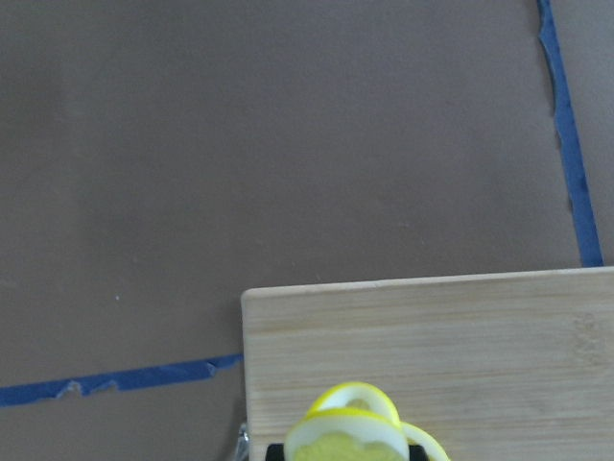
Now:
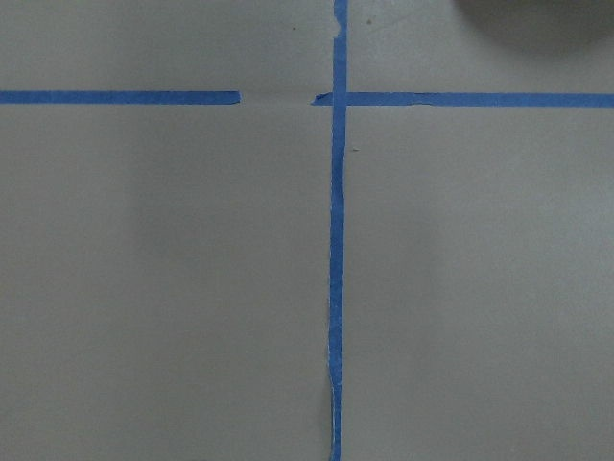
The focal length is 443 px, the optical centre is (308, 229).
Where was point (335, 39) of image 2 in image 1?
out of view
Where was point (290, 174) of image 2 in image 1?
out of view
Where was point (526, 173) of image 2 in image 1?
out of view
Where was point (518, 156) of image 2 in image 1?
out of view
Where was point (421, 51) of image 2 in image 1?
out of view
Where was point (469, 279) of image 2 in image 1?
out of view
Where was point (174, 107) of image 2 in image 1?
out of view
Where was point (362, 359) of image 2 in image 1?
out of view
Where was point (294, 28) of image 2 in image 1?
out of view
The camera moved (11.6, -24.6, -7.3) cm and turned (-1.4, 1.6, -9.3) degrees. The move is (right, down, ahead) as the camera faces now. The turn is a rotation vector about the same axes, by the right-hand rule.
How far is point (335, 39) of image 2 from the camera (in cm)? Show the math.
Same point in image 1: out of view, so can't triangulate
Estimated depth ≈ 32.2 cm
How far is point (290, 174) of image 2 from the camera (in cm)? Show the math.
Same point in image 1: out of view, so can't triangulate
Estimated depth ≈ 31.7 cm
